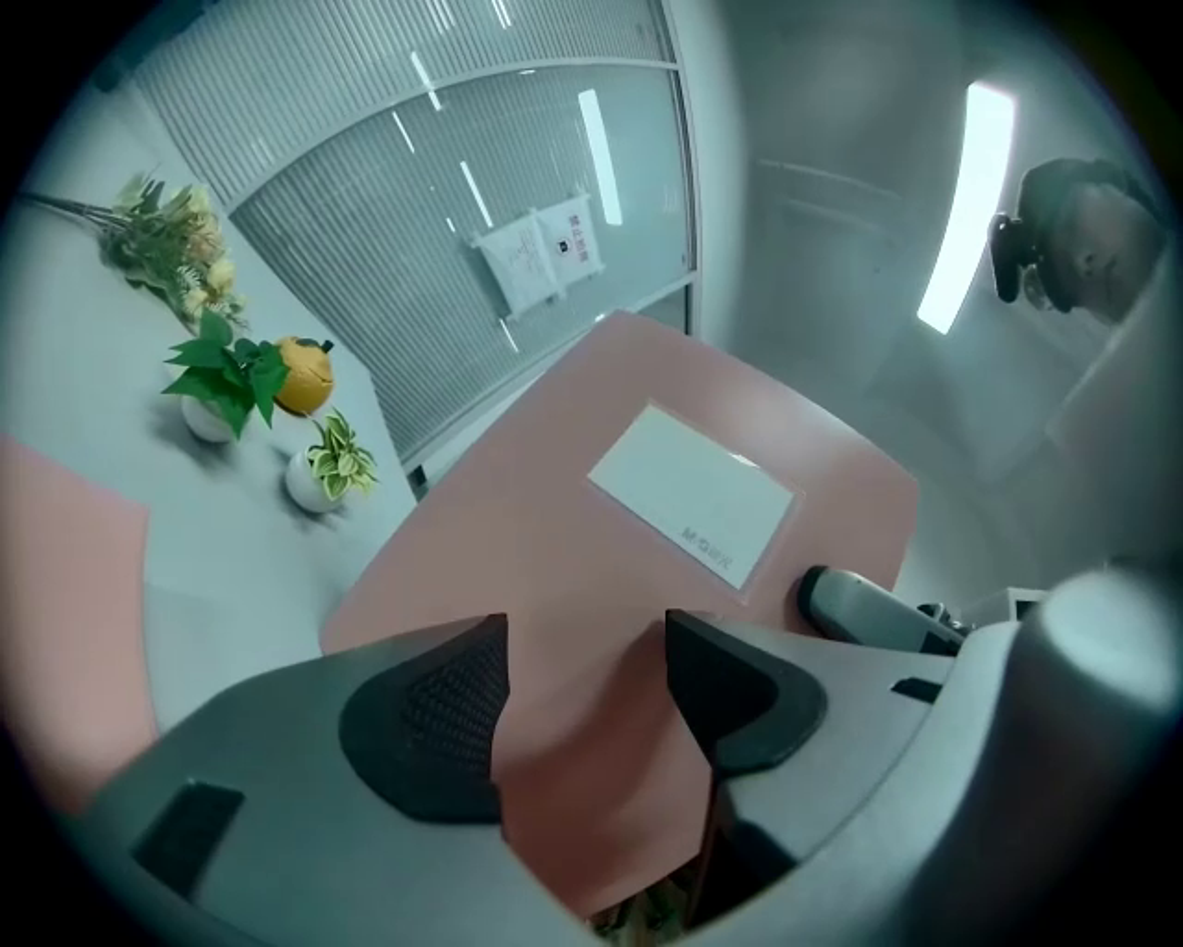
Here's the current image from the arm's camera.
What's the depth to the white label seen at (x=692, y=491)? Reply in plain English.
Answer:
From the lens, the white label seen at (x=692, y=491) is about 0.092 m away.
